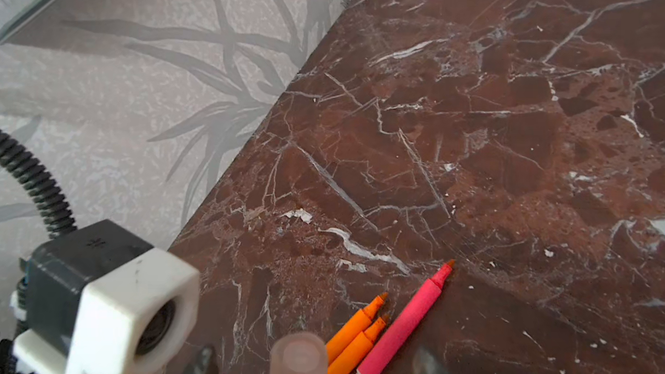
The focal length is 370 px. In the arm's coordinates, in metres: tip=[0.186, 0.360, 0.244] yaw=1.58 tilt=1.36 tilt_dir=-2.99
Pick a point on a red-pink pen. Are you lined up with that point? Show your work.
Red-pink pen: pixel (397, 332)
Going straight down, the gripper lands at: (316, 369)
Gap right in the picture: about -0.050 m, after correcting for the viewing angle (in raw pixels, the point is right of the landing spot)
Gap up in the picture: about 0.100 m
Picture right, in the arm's axes = (cos(yaw), sin(yaw)) = (cos(1.58), sin(1.58)) = (-0.009, 1.000)
Picture up, in the arm's axes = (-sin(yaw), cos(yaw)) = (-1.000, -0.009)
Move = gap right * picture right + gap up * picture up = -0.050 * (-0.009, 1.000) + 0.100 * (-1.000, -0.009) = (-0.100, -0.051) m
Target = tip + move = (0.186, 0.360) + (-0.100, -0.051) = (0.086, 0.309) m
Distance to move = sqrt((-0.100)^2 + (-0.051)^2) = 0.112 m
Lined up (within 0.02 m)? 0.112 >= 0.02, so no
